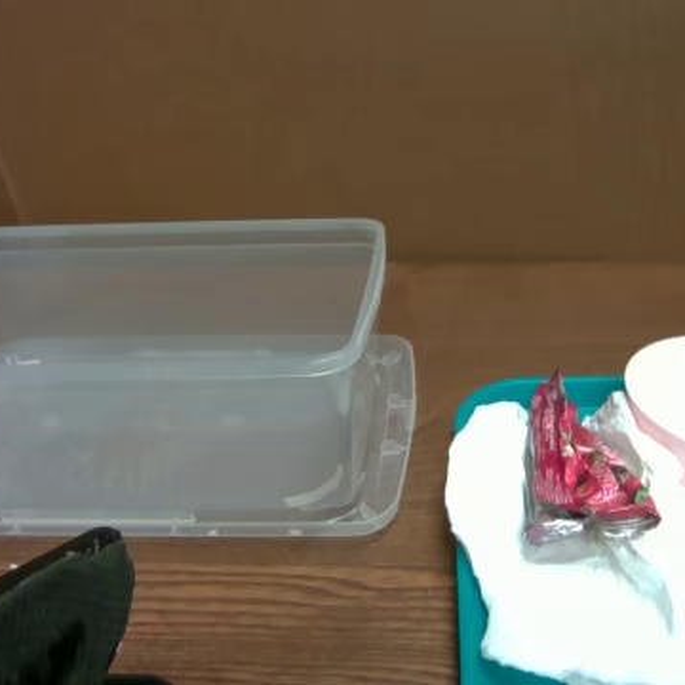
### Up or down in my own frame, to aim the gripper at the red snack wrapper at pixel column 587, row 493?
Go down.

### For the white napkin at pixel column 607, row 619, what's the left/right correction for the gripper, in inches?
Maybe 2.9in right.

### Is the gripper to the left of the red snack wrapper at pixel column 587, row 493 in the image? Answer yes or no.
Yes.

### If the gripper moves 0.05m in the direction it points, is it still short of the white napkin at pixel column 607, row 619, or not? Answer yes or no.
Yes.

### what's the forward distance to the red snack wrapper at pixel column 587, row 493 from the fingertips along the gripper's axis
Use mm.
Approx. 168mm.

